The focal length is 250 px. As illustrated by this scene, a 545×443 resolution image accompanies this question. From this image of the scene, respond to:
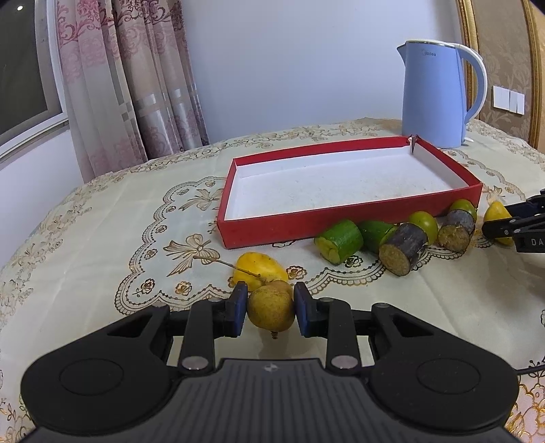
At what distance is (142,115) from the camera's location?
2.642ft

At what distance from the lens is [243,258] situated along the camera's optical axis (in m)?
0.213

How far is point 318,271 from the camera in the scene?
0.733 feet

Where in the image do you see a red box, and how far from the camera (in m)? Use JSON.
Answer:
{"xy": [352, 215], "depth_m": 0.238}

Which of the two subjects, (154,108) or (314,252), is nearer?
(314,252)

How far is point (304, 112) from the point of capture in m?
1.123

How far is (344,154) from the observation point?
15.60 inches

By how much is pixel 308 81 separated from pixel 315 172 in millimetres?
873

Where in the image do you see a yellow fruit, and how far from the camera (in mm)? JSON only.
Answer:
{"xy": [260, 268], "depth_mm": 202}

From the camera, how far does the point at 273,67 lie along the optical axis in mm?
1029

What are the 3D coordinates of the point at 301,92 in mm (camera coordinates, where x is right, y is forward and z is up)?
(145, 1068, 625)

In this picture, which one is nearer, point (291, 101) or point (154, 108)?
point (154, 108)

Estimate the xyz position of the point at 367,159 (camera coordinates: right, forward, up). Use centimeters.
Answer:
(16.2, 39.5, 11.2)

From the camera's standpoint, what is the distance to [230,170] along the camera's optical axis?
36.1 cm

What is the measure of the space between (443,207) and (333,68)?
3.255ft

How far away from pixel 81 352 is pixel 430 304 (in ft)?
0.715

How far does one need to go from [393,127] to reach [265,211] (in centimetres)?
45.4

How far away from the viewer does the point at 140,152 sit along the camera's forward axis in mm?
836

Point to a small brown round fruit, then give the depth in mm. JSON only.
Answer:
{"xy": [270, 312], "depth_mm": 131}

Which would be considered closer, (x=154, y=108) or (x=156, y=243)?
(x=156, y=243)
